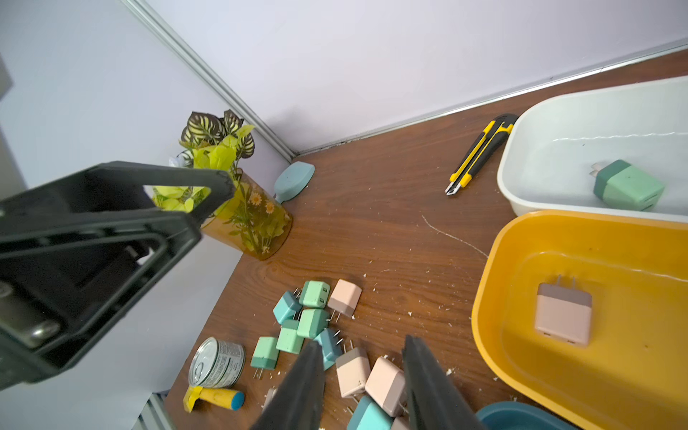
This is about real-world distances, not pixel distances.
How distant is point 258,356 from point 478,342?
1.254 ft

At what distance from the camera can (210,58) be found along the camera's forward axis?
0.659 metres

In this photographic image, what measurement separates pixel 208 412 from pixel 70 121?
0.644 meters

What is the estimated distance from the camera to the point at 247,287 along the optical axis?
0.635 m

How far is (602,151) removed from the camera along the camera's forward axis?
0.313 m

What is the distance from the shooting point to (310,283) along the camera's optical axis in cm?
46.2

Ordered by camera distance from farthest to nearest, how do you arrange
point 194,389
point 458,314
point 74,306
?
point 194,389, point 458,314, point 74,306

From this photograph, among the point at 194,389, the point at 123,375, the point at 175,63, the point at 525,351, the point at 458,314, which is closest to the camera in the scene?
the point at 525,351

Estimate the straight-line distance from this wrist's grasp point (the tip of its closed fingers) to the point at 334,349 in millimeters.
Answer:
309

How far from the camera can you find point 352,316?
40.3cm

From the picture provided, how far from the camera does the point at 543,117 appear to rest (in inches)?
12.93

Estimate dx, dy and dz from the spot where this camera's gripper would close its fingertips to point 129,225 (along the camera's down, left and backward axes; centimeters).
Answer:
(-4.6, 11.0, -2.0)

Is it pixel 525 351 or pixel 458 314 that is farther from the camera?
pixel 458 314

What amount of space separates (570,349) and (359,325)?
0.848 ft

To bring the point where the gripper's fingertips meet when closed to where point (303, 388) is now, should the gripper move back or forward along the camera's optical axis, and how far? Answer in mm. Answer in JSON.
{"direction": "back", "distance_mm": 23}

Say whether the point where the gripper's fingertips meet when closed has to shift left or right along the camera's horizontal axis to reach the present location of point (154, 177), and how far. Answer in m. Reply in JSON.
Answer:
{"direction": "left", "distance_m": 0.141}

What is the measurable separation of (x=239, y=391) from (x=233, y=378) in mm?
43

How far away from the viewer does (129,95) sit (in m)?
0.589

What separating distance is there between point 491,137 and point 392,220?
8.56 inches

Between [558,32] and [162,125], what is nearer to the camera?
[558,32]

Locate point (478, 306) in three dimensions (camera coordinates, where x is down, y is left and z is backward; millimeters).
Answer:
(85, -126, -246)

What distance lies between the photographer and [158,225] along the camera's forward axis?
120 mm

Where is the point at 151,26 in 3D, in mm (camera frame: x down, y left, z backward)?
(-441, 508, -598)

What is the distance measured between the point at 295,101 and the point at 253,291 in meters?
0.487

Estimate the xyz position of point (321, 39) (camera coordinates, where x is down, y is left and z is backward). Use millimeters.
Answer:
(-341, 71, -498)

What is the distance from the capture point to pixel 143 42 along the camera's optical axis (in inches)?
23.73
